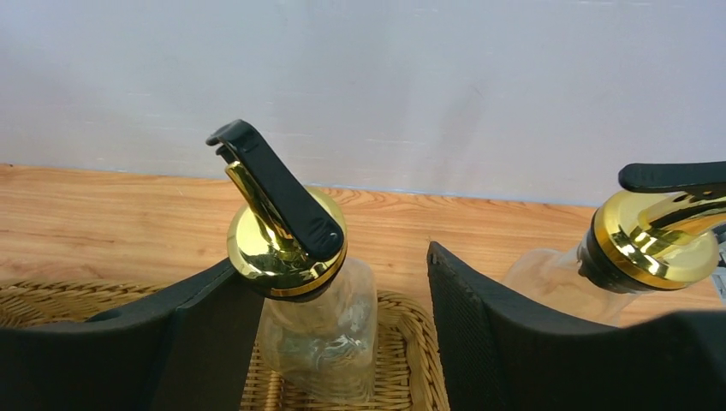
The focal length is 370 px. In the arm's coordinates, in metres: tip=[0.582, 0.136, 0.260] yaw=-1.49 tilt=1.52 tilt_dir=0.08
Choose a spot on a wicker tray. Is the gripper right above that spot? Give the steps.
Wicker tray: pixel (36, 301)
Where the gripper would land: (352, 378)
Gap right in the picture ≈ -0.283 m
Gap up in the picture ≈ 0.051 m
Picture right, in the arm's axes = (cos(yaw), sin(yaw)) = (cos(-1.49), sin(-1.49)) = (0.081, -0.997)
Picture up, in the arm's axes = (-sin(yaw), cos(yaw)) = (0.997, 0.081)
Move = gap right × picture right + gap up × picture up = -0.283 × (0.081, -0.997) + 0.051 × (0.997, 0.081) = (0.028, 0.286) m
Goal = tip + move = (0.582, 0.136) + (0.028, 0.286) = (0.610, 0.422) m
Length of the move = √(0.028² + 0.286²) = 0.287 m
Lined up (within 0.02 m)? 0.287 ≥ 0.02, so no
